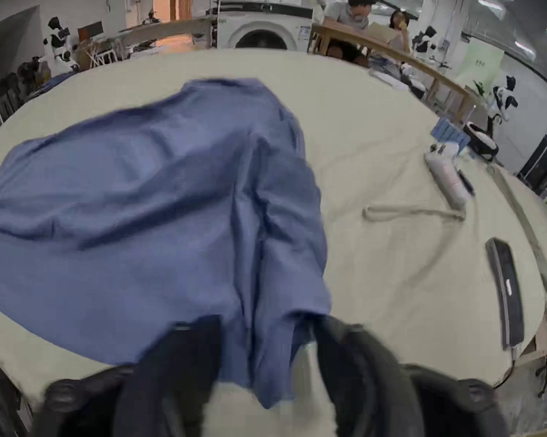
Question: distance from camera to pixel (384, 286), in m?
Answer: 0.153 meters.

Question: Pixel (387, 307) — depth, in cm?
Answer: 14.3 centimeters.

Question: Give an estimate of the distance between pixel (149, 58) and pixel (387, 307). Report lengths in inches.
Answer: 42.6 inches.

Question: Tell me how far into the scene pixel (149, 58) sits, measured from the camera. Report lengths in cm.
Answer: 61.5 centimeters.

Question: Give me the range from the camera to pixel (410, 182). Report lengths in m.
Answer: 0.243 meters.

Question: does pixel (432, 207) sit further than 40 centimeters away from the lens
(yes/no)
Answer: No.

